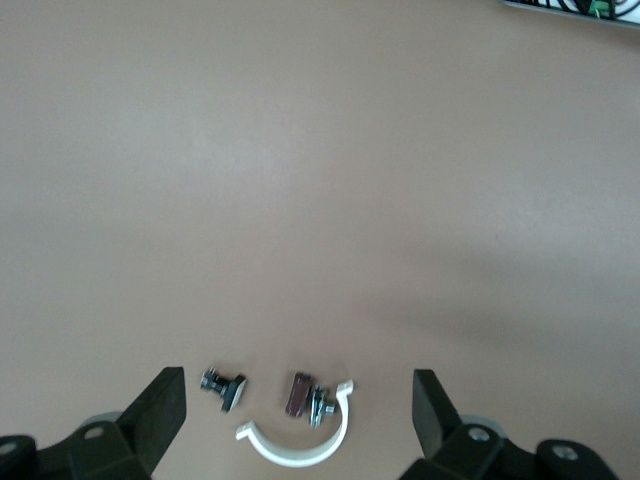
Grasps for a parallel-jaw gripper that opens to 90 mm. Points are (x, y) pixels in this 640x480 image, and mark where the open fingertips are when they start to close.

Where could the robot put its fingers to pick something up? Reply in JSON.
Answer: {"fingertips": [[285, 388], [314, 396]]}

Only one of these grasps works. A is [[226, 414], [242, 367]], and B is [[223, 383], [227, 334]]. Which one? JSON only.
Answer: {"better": "A", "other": "finger_hits_object"}

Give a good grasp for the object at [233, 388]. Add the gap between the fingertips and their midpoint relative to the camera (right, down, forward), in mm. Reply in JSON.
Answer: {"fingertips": [[228, 415], [231, 367]], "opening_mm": 81, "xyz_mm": [-146, 230, 602]}

